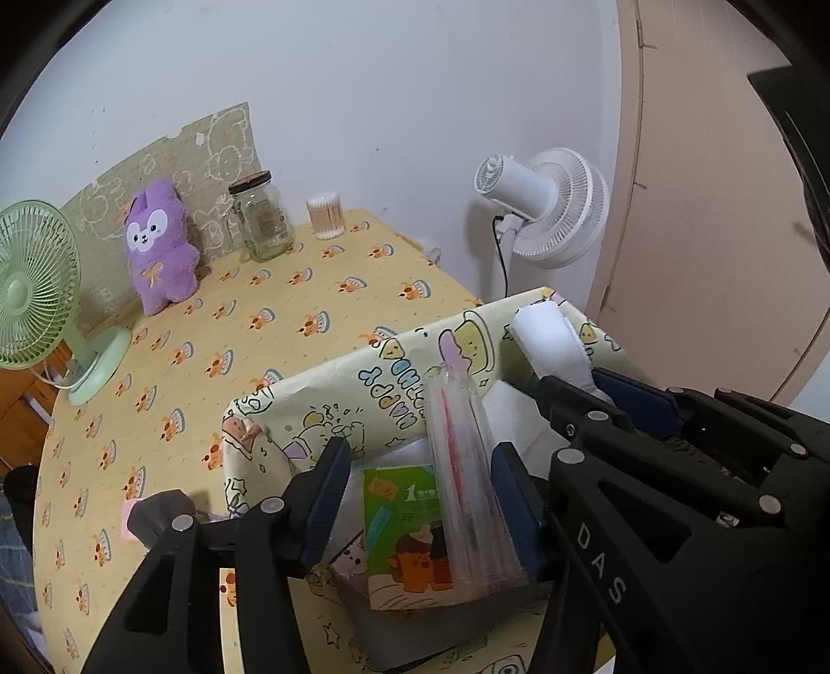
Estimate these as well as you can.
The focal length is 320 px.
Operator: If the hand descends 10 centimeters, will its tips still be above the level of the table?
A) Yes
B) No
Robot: B
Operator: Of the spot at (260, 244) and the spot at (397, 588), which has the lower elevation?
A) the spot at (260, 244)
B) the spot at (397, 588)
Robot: A
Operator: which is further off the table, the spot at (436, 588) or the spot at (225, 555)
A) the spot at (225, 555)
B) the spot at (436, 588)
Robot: A
